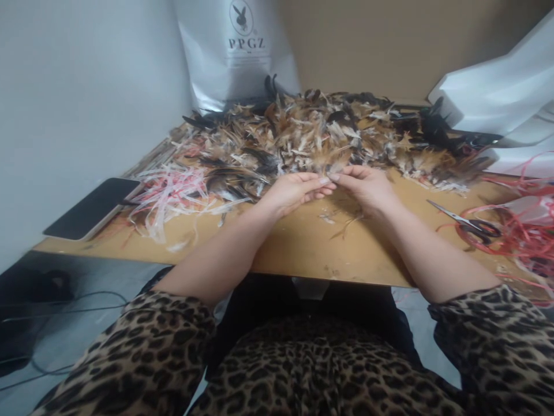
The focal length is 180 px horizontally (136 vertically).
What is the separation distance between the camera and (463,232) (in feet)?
0.97

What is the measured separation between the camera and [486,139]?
0.42 metres

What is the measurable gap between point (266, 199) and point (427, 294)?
0.28 metres

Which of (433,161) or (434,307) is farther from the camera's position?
(433,161)

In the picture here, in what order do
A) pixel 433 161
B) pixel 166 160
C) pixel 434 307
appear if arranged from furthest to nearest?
1. pixel 166 160
2. pixel 433 161
3. pixel 434 307

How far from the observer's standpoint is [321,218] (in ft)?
1.09

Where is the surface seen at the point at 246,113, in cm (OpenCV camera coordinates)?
(-6.6, -28.6, 42.2)

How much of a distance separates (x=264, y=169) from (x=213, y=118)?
0.743 feet

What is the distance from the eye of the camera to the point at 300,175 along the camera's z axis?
0.30 m

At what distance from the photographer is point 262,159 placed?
37.5 centimetres

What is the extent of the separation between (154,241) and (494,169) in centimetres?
70.4

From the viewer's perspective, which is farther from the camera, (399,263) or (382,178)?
(399,263)

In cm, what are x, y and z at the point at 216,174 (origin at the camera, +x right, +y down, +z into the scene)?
(-12.1, -9.1, 38.8)

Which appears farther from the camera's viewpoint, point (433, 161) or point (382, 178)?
point (433, 161)

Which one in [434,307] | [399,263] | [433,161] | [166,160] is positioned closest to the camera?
[434,307]

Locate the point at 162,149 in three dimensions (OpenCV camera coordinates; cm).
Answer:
(-28.0, -19.5, 48.7)

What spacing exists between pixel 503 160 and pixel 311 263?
504mm

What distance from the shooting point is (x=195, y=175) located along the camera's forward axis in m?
0.41

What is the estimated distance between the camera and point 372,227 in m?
0.32

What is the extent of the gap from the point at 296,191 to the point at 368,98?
0.56 metres

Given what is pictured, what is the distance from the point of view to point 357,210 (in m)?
0.34

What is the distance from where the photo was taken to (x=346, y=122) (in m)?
0.35

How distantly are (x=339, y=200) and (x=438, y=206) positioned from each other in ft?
0.66
